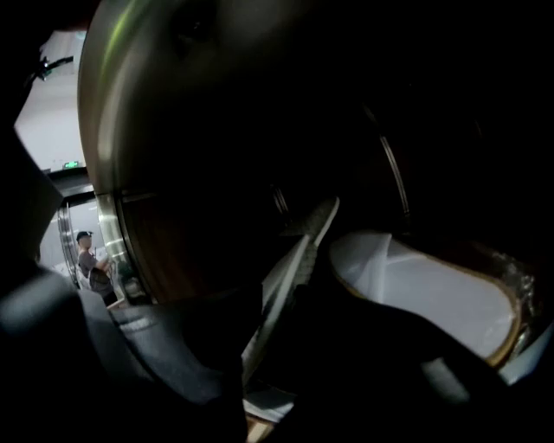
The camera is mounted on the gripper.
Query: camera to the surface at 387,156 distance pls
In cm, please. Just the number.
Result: 25.5
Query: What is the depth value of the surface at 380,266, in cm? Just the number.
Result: 10.8
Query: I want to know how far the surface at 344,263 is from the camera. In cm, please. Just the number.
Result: 15.8
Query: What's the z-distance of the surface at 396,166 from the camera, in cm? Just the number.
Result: 25.3
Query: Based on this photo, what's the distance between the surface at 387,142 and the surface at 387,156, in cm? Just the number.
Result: 3.7
